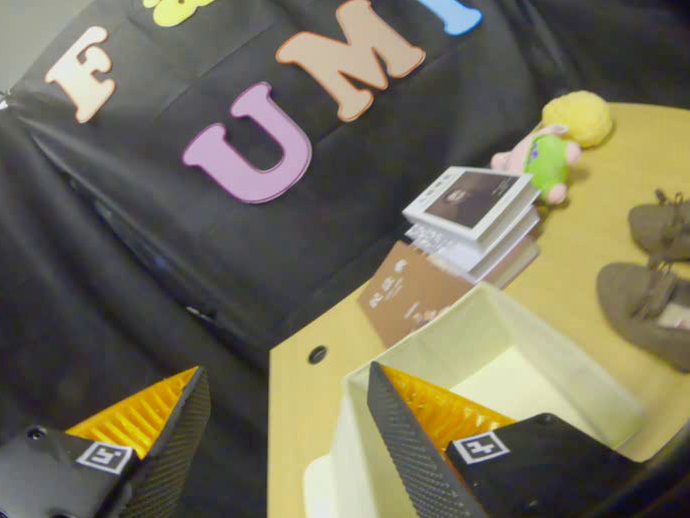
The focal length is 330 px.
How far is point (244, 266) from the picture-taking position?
92.2 cm

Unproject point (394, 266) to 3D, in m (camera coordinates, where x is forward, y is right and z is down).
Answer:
(0.680, 0.103, 0.017)

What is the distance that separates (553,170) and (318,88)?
1.990ft

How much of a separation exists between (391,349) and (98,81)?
3.456 ft

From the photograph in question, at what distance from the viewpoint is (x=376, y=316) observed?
624 mm

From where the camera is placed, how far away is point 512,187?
50.8cm

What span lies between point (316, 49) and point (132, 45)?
20.92 inches

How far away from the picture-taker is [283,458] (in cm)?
48.0

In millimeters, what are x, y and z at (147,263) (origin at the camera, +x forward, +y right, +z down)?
(873, -597, 20)

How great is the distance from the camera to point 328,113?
30.70 inches

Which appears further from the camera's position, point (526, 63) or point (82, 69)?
point (526, 63)

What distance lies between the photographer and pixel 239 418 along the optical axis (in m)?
0.90

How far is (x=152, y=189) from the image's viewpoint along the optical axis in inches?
30.79

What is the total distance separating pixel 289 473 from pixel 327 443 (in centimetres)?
9.5

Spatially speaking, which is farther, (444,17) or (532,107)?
(532,107)

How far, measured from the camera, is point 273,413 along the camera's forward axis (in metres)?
0.62

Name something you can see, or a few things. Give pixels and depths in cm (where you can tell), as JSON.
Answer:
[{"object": "booth wall", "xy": [41, 273], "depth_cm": 60.3}, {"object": "wooden table", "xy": [291, 472], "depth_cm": 43.8}, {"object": "pale rectangular plastic storage box", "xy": [572, 371]}]

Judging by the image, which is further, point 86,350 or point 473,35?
point 473,35
